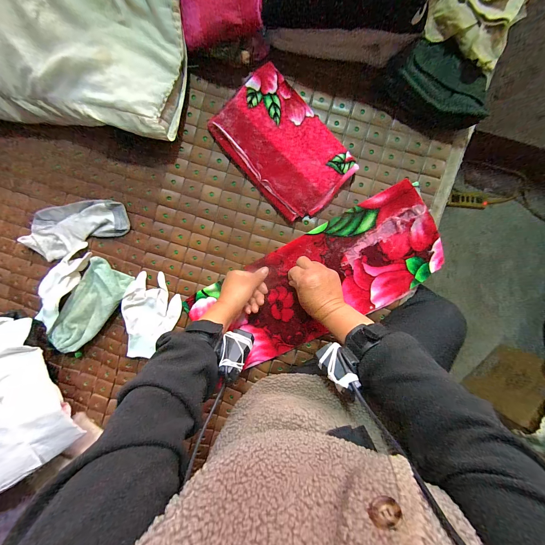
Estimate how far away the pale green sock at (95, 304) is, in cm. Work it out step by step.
Opposite edges: (112, 268), (61, 353)
Actual size ≈ 19.1 cm
Apparent size = √((112 - 61)² + (353 - 268)²) = 99 px
Focal length ≈ 240 px
Depth = focal length · actual size / apparent size = 240 · 19.1 / 99 = 46.3 cm
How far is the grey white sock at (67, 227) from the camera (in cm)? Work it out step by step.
Opposite edges: (19, 243), (122, 204)
Actual size ≈ 21.2 cm
Apparent size = √((122 - 19)² + (243 - 204)²) = 110 px
Depth = focal length · actual size / apparent size = 240 · 21.2 / 110 = 46.3 cm
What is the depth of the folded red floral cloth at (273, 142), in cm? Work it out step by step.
Opposite edges: (235, 93), (329, 202)
Actual size ≈ 25.4 cm
Apparent size = √((329 - 235)² + (202 - 93)²) = 144 px
Depth = focal length · actual size / apparent size = 240 · 25.4 / 144 = 42.3 cm
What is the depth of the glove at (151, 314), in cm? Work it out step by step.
Opposite edges: (144, 271), (144, 358)
Actual size ≈ 16.5 cm
Apparent size = 358 - 271 = 87 px
Depth = focal length · actual size / apparent size = 240 · 16.5 / 87 = 45.5 cm
